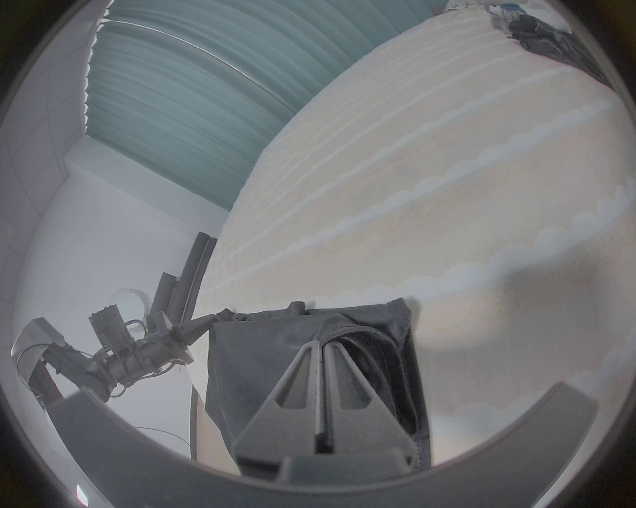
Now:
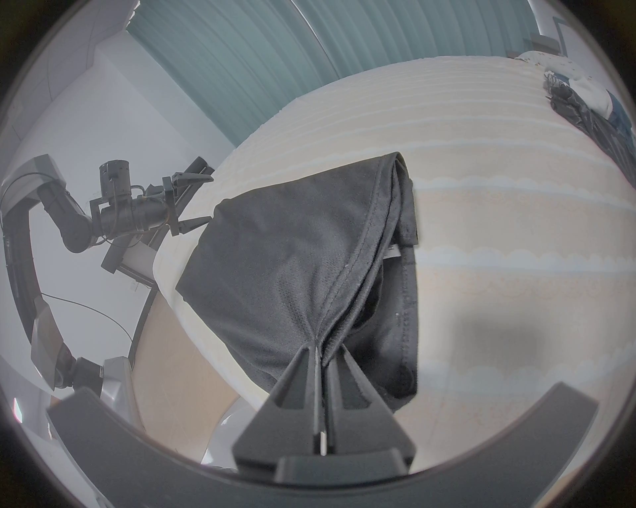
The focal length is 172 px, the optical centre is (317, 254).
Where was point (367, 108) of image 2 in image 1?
[326, 148]
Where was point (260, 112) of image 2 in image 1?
[239, 173]
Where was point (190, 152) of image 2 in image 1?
[191, 230]
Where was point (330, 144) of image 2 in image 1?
[299, 220]
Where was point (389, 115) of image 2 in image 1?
[351, 152]
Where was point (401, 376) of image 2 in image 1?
on the gripper
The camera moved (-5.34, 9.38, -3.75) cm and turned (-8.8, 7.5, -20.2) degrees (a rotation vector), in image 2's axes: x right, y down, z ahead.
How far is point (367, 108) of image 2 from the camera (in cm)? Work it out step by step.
In image 1: (326, 148)
Lens distortion: too large to triangulate
Depth by eye ≈ 29.4 cm
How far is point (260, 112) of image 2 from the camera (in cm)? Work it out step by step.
In image 1: (239, 173)
Lens distortion: too large to triangulate
Depth by eye ≈ 144.0 cm
